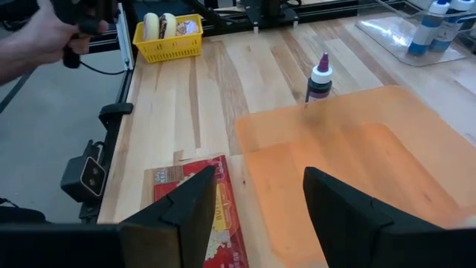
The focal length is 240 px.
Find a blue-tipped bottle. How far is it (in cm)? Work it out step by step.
Location: (427, 30)
Edge pixels: (421, 23), (437, 31)
Apparent size = sqrt((437 - 421)^2 + (31 - 23)^2) = 18 px
Actual size ≈ 3.6 cm
Distance from the camera = focal length * actual size / apparent size = 240 * 3.6 / 18 = 48.0 cm
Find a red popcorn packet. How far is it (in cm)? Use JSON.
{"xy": [225, 252], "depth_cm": 26.2}
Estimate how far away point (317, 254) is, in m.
0.27
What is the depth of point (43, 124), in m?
1.77
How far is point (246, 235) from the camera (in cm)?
28.7
